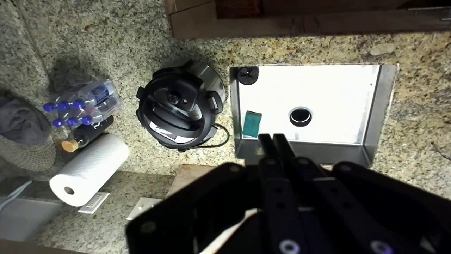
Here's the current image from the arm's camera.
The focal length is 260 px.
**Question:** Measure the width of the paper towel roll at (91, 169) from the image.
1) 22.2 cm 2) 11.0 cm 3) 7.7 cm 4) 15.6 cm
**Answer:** 4)

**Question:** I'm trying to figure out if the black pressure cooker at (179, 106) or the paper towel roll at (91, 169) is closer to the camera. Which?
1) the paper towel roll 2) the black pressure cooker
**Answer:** 2)

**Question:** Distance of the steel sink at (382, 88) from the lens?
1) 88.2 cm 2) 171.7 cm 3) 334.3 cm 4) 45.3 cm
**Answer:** 1)

